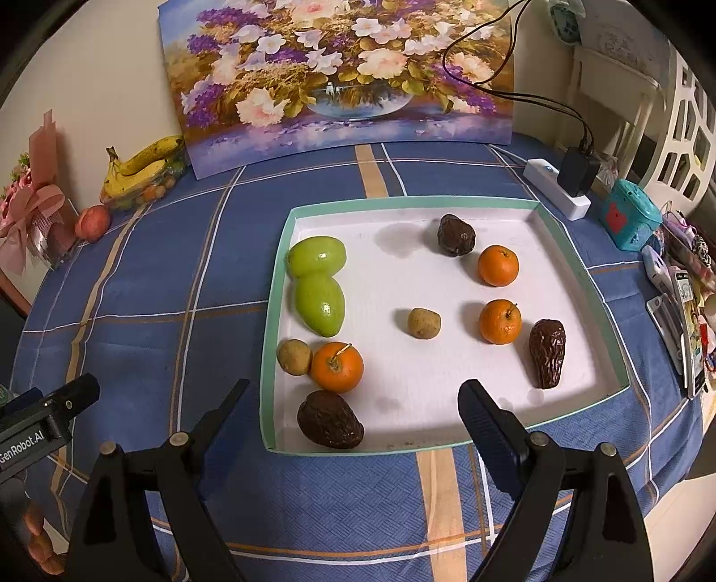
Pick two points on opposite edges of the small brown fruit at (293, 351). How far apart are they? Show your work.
Physical size ~ 2.6 cm
Edge pixels: (290, 375), (295, 339)
Apparent size = sqrt((295 - 290)**2 + (375 - 339)**2) = 36 px
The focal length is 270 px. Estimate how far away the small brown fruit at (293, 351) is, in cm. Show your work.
Depth = focal length * physical size / apparent size = 270 * 2.6 / 36 = 19.5 cm
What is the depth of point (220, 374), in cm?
20.9
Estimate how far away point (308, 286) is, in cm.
20.6
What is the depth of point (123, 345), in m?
0.229
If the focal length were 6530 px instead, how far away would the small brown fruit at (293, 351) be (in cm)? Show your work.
Depth = focal length * physical size / apparent size = 6530 * 2.6 / 36 = 471.6 cm
